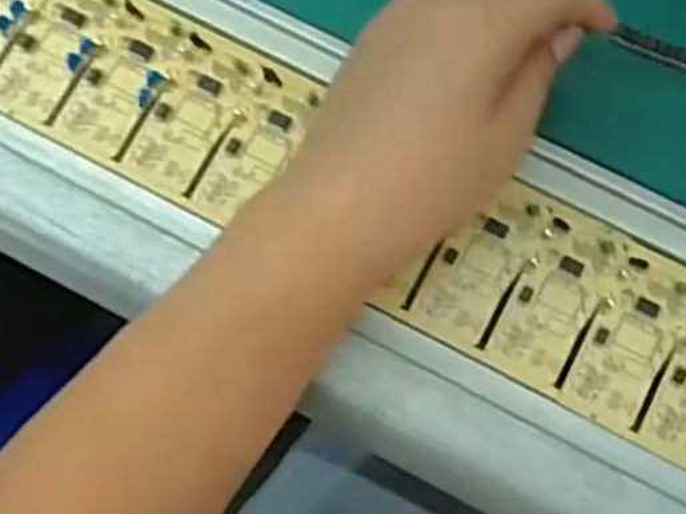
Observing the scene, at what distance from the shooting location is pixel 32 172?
1.197ft

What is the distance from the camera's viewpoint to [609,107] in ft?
1.346

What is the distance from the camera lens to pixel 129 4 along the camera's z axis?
0.379m

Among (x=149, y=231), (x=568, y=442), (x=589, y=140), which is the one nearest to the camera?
(x=568, y=442)

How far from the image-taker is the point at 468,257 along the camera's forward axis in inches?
13.76

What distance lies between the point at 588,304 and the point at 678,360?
0.043m

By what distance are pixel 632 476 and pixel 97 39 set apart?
291 millimetres

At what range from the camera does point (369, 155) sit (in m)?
0.271

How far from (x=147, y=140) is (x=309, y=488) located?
0.791 ft

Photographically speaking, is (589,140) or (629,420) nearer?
(629,420)

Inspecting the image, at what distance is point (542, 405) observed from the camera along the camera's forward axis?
33.1cm

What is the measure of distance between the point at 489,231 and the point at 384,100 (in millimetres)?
103

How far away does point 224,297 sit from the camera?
0.938 feet

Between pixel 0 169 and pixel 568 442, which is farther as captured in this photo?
pixel 0 169

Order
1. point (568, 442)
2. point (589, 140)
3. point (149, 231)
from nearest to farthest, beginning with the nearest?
point (568, 442)
point (149, 231)
point (589, 140)

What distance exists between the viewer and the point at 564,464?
1.055 ft

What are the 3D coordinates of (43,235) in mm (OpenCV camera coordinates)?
(-122, -10, 357)

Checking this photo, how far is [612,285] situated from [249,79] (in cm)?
18.0

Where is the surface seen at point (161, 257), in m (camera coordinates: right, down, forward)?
(-0.073, 0.000, 0.352)

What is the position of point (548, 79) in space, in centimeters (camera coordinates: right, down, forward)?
(7.6, -6.5, 29.9)

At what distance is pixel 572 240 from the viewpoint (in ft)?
1.138

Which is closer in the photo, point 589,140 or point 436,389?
point 436,389
